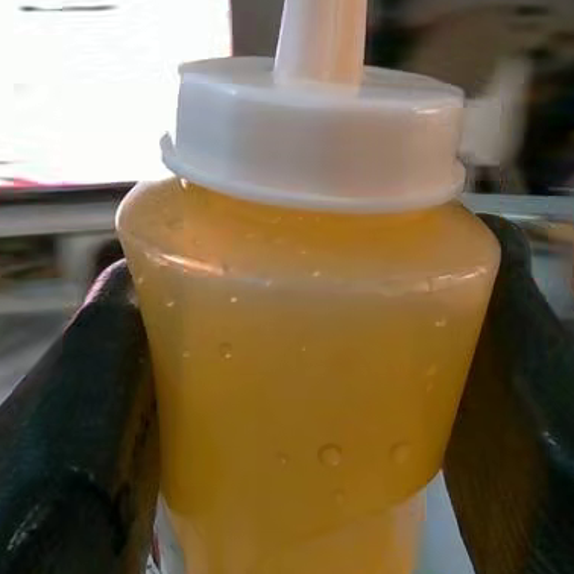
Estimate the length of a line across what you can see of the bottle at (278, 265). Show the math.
True span ≈ 4.0 cm
Edge pixels: (137, 288), (488, 231)
Apparent span = √((488 - 137)² + (288 - 231)²) = 356 px
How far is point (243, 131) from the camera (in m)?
0.061
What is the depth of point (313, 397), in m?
0.064
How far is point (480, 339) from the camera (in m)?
0.072
